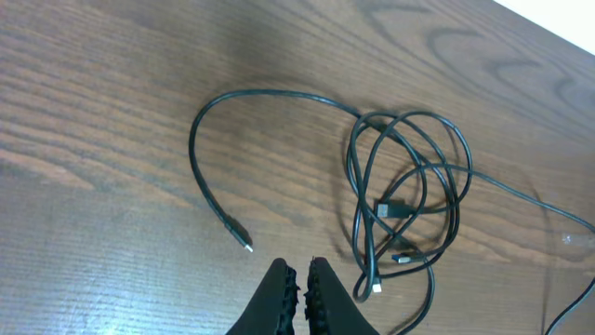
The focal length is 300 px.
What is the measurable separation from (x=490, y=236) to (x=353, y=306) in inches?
14.58

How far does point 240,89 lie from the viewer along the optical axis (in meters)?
0.275

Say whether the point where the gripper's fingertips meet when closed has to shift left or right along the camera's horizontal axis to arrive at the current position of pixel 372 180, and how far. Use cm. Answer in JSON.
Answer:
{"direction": "right", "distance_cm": 7.5}

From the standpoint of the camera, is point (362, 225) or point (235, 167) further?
point (362, 225)

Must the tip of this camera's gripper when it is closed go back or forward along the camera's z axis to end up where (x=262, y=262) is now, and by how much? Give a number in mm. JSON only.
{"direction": "forward", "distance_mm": 167}

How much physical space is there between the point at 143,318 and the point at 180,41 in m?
0.227

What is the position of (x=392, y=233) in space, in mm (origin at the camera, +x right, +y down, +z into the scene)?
(95, 67, 309)

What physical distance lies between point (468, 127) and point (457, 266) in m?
0.166

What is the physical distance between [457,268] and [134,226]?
33.0cm

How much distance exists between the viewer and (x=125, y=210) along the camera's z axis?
9.08 inches

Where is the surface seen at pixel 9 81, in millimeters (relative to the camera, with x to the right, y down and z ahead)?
(-209, -62, 216)

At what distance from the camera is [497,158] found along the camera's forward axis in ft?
1.251

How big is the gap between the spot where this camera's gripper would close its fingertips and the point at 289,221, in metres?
0.181

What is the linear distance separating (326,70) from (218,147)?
0.449 ft

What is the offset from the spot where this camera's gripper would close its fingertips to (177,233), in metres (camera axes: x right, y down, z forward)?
(-0.098, 0.019, 0.146)

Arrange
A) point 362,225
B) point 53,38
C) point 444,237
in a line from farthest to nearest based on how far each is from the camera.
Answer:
point 444,237, point 362,225, point 53,38

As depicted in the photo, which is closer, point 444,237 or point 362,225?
point 362,225

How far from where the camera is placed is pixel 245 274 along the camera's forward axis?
25.6cm

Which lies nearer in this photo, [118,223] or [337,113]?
[118,223]

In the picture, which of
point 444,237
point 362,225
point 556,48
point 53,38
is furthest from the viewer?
point 556,48

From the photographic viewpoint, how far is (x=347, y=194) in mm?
299

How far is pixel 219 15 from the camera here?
27.7 cm

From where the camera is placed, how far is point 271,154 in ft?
0.911

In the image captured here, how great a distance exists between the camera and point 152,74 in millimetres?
250

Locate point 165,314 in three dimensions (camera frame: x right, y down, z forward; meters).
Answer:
(-0.104, 0.113, 0.232)

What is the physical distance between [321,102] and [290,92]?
0.034 meters

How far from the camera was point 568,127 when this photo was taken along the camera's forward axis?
1.449ft
